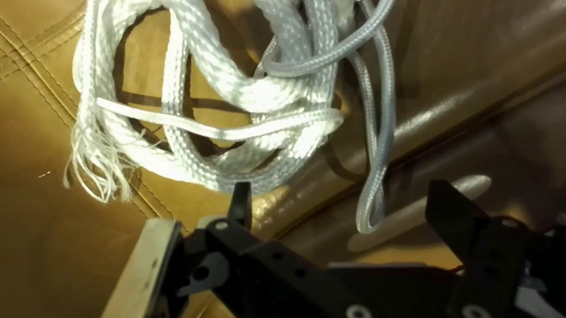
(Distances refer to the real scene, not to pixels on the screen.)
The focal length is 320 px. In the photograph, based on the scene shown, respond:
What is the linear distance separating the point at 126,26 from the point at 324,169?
15.7cm

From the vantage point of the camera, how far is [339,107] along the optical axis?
0.681ft

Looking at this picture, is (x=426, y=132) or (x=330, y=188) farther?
(x=330, y=188)

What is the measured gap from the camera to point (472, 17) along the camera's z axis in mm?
184

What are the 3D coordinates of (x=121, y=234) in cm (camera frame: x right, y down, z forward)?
(-10.6, 5.0, 21.4)

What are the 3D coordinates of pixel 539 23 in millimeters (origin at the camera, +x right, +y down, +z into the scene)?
(143, -76, 181)

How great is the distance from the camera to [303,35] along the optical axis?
0.178 m

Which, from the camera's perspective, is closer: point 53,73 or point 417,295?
point 417,295

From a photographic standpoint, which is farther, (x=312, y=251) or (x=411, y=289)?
(x=312, y=251)

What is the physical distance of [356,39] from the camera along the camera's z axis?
17.4cm

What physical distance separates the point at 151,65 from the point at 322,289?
189mm

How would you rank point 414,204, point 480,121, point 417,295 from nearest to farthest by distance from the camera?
point 417,295 < point 480,121 < point 414,204

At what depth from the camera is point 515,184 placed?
0.693ft

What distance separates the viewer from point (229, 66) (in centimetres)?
18.1

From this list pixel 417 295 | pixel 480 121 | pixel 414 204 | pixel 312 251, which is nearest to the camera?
pixel 417 295

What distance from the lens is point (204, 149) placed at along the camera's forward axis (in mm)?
219

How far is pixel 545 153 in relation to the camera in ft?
0.663

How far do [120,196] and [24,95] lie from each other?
0.287 feet

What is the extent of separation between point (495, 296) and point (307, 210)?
0.164 metres

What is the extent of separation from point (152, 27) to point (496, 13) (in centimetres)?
20.4

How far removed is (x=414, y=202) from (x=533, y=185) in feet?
0.244

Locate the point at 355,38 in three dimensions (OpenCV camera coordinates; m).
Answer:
(0.039, -0.065, 0.174)

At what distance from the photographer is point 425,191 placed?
0.219 metres
